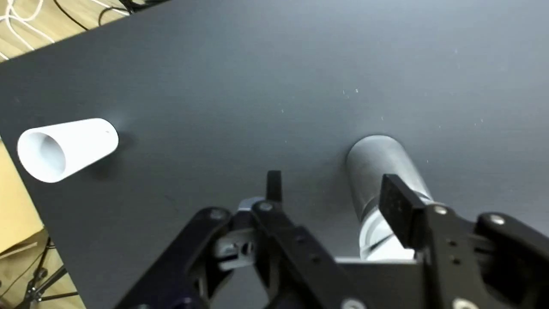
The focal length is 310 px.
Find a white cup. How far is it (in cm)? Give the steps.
Location: (46, 147)
Endpoints: (64, 123), (72, 173)
Size in pixels = sqrt((72 - 64)**2 + (173 - 123)**2) = 51 px
True size ~ 8.1 cm
Distance = focal length * true size / size in pixels = 310 * 8.1 / 51 = 49.2 cm
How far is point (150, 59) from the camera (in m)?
0.519
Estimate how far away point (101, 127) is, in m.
0.549
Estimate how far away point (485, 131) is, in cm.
46.8
